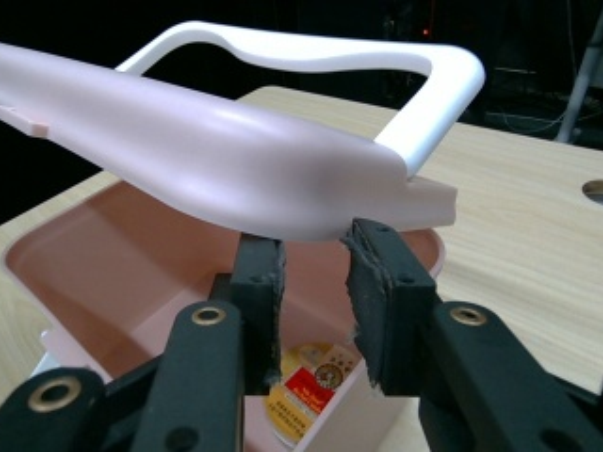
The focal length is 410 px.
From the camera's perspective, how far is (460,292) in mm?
341

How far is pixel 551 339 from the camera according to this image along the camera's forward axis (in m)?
0.302

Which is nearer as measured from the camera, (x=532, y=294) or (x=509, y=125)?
(x=532, y=294)

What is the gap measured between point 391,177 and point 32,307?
1.263 feet

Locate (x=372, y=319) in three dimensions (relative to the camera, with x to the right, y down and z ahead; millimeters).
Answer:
(14, 18, 81)

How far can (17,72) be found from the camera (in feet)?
0.512

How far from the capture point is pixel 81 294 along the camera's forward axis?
284mm

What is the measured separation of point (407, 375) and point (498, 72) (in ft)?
7.624

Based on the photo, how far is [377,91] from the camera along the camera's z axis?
167.7cm

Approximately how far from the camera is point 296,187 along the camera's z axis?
86 mm

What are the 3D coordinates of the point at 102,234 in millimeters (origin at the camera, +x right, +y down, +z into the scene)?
(-141, 6, 282)

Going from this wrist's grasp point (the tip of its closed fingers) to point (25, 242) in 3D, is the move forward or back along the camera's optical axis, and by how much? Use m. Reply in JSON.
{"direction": "forward", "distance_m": 0.130}

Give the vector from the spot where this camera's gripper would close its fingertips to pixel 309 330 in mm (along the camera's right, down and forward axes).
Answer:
(3, 73, 201)

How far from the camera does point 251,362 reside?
7.4 cm

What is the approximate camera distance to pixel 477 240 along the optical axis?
0.388 m

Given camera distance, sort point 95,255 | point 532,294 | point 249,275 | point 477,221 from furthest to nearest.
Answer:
1. point 477,221
2. point 532,294
3. point 95,255
4. point 249,275

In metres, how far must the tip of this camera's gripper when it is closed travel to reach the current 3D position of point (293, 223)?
0.026

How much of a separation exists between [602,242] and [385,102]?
1.500 metres

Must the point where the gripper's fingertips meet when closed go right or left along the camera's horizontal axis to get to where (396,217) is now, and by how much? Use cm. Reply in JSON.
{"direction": "right", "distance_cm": 2.7}

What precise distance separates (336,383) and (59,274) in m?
0.196

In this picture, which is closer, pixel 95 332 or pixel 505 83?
pixel 95 332

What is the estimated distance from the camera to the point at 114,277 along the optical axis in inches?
11.84

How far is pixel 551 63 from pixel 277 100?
1675mm

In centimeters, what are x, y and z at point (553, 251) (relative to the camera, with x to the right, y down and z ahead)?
(22.0, 2.2, 36.9)

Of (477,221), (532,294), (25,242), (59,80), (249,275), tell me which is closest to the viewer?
(249,275)

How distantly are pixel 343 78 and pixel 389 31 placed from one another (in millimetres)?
266
